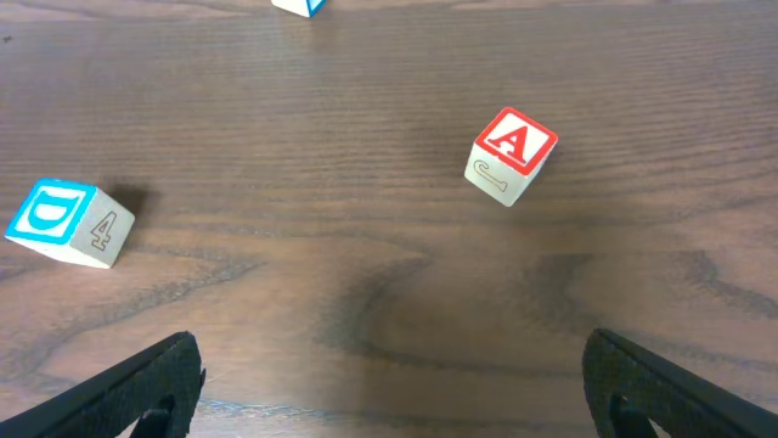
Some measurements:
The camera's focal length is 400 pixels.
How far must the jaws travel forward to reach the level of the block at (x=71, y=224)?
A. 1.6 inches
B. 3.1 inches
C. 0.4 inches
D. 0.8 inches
B

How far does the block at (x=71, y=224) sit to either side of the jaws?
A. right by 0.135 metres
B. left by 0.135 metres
B

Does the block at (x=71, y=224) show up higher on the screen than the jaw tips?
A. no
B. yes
B

